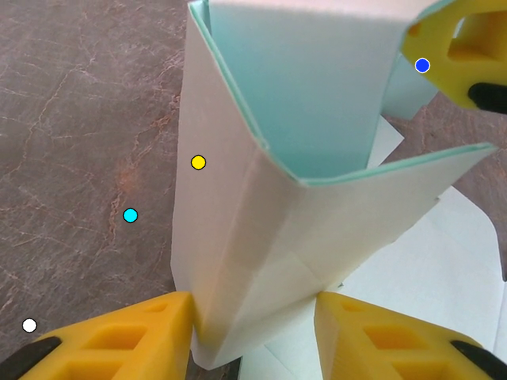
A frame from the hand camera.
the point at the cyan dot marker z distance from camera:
15.2 cm
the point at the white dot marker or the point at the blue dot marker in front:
The point at the blue dot marker
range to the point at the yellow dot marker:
7.1 cm
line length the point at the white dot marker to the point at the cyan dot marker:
5.8 cm
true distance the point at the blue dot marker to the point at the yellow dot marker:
5.9 cm
